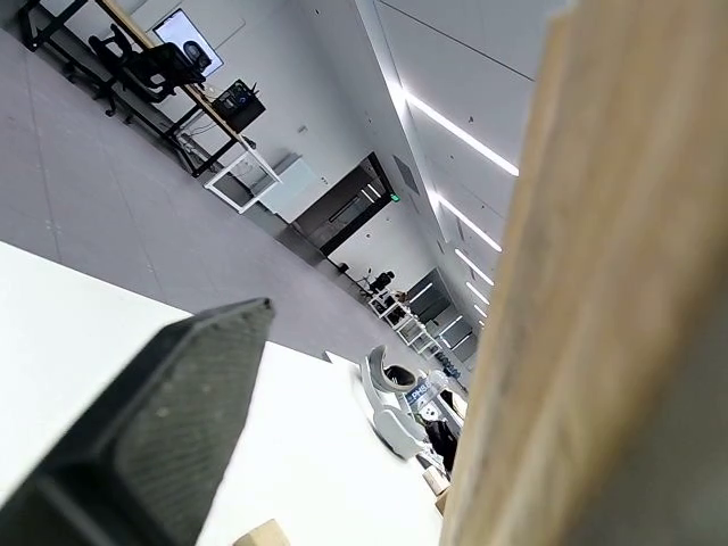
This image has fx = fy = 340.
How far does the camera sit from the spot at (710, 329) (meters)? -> 0.075 m
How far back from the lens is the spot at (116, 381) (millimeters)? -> 54 mm
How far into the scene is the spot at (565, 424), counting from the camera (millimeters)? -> 85 mm
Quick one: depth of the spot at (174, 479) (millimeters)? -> 56 mm
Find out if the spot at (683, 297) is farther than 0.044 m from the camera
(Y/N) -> Y
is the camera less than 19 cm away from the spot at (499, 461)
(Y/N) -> Y
